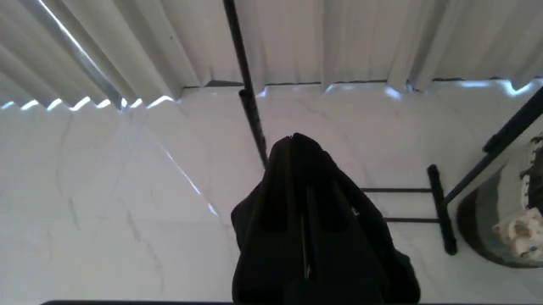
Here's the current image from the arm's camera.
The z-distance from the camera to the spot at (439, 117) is 4.8 feet.
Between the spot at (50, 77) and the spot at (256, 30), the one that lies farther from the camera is the spot at (50, 77).
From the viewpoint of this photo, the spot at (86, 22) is 4.3 feet away.
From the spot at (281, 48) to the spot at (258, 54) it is 0.4 feet.
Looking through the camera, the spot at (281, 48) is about 4.9 feet away.
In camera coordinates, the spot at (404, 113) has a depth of 4.9 feet.
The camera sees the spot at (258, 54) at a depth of 5.0 feet.
